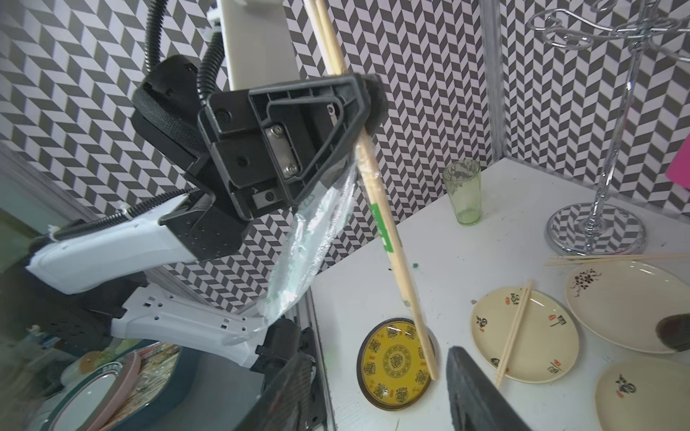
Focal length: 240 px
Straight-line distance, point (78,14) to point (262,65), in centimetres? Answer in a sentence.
The distance from point (78,14) to point (262,65) is 51.4 centimetres.
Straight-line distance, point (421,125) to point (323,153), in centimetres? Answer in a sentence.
The distance from point (421,125) to point (323,153) is 60.5 centimetres.
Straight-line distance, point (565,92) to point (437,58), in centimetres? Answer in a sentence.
The distance from point (565,92) to point (437,58) is 28.5 centimetres.
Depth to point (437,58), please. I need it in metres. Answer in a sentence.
Relative to the camera, point (437,58) sits at a depth of 0.588 metres.
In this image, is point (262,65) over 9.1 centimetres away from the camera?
yep
